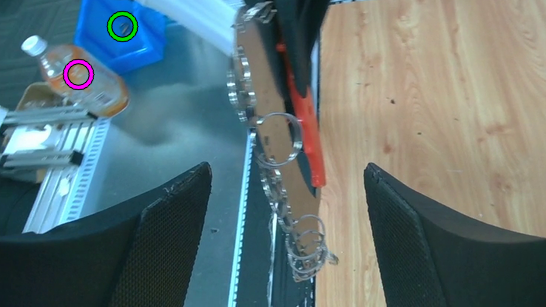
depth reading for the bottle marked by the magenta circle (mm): 589
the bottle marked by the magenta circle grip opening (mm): 98
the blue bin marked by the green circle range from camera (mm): 814
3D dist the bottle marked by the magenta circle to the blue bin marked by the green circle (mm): 280
